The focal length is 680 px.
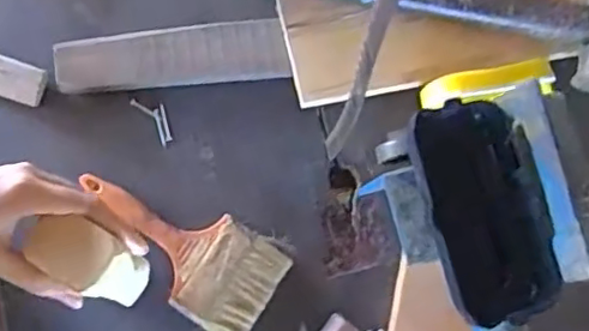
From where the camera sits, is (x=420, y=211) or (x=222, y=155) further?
(x=222, y=155)

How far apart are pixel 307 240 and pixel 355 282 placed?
0.181 feet

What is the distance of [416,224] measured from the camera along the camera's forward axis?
368 millimetres

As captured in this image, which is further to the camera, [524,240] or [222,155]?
[222,155]

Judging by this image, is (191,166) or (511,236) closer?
(511,236)

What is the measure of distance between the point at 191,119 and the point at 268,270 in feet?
0.504

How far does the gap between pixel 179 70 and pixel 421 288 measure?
0.289 m

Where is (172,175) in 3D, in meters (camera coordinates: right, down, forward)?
(-0.110, 0.009, 0.607)

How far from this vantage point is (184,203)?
1.975ft

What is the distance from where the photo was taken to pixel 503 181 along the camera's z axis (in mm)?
357

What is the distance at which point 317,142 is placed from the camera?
0.623 meters

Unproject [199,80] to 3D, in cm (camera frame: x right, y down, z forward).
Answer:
(-8.6, -7.6, 61.2)

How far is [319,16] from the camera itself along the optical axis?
1.998 feet

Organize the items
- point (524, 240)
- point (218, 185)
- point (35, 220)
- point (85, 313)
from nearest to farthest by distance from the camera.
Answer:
point (524, 240)
point (35, 220)
point (85, 313)
point (218, 185)

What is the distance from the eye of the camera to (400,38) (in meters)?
0.628

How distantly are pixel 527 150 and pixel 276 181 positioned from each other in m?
0.293

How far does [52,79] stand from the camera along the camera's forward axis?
0.586 metres

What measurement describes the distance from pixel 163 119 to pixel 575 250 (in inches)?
14.83

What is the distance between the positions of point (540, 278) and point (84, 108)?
1.354 feet

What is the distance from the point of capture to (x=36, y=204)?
405mm

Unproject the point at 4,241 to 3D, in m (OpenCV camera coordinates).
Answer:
(-0.178, 0.047, 0.402)

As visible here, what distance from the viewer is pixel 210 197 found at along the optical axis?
1.998 feet

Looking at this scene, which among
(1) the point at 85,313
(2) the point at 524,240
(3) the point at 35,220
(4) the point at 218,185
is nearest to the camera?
(2) the point at 524,240
